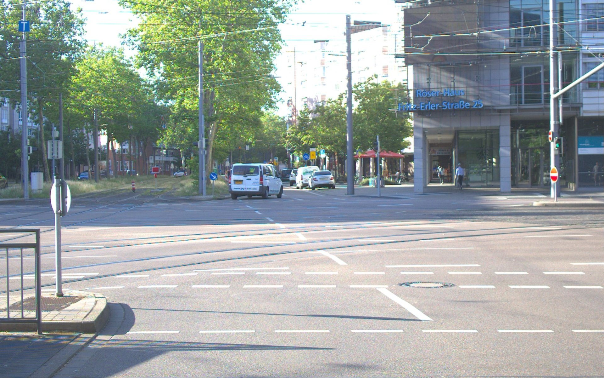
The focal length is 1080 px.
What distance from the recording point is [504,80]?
2472 inches

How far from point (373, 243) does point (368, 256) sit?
363cm

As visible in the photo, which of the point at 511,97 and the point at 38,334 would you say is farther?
the point at 511,97

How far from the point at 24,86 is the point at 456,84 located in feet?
90.5

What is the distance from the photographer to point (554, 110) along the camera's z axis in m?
62.1

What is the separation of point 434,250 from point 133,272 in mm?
5927

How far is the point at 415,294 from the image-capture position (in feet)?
44.1

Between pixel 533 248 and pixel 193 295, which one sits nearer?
pixel 193 295

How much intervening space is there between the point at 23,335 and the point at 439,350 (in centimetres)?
387

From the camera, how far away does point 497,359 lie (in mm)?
8778

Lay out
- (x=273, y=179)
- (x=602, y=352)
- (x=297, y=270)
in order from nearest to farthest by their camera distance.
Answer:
(x=602, y=352) < (x=297, y=270) < (x=273, y=179)

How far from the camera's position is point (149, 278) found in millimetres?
15762

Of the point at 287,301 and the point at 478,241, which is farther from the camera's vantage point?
the point at 478,241

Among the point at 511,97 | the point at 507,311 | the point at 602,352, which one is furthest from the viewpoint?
the point at 511,97

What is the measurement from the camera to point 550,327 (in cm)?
1060

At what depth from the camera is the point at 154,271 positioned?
1692cm

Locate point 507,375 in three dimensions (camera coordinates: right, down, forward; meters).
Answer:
(1.57, 1.43, 8.16)

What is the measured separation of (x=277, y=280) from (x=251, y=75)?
62.3 metres

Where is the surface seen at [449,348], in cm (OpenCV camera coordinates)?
(129, 140, 930)

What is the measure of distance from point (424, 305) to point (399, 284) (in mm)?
2310

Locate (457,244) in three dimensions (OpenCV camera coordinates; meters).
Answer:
(3.17, 1.18, 21.71)

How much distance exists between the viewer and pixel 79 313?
10.8m

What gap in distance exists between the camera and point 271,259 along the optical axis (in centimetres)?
1893
